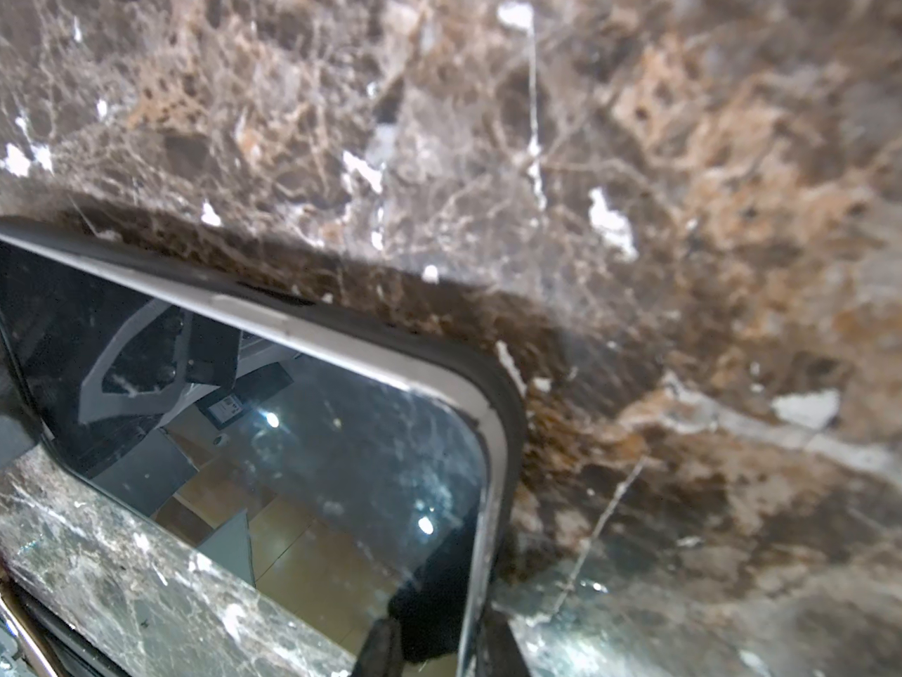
Moving straight along its axis, the tool tip reaches the level of the phone @ (x=315, y=439) after 1.3 cm.
The end effector points straight at the phone @ (x=315, y=439) after shifting 2.2 cm to the left and 3.6 cm up.
